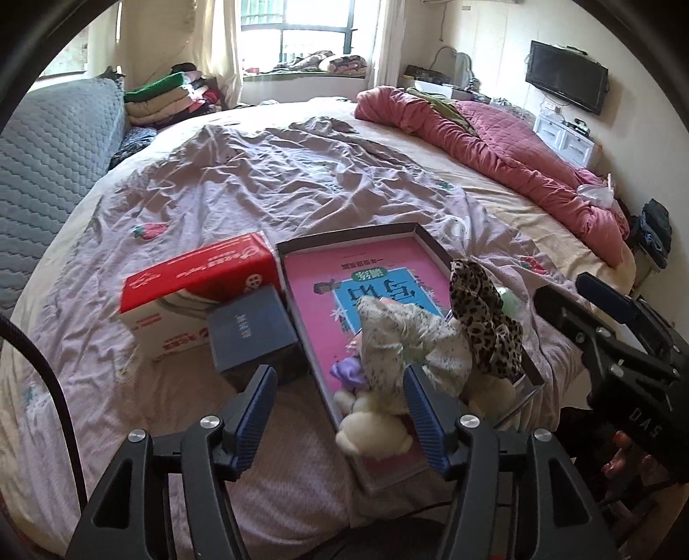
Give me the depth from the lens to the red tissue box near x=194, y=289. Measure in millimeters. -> 224 millimeters
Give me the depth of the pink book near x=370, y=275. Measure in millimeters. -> 346 millimeters
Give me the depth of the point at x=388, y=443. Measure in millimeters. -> 176 millimeters
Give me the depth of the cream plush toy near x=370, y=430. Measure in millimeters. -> 179 millimeters
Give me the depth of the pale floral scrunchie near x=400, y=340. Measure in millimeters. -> 183 millimeters
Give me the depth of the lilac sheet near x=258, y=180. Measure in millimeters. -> 516 millimeters
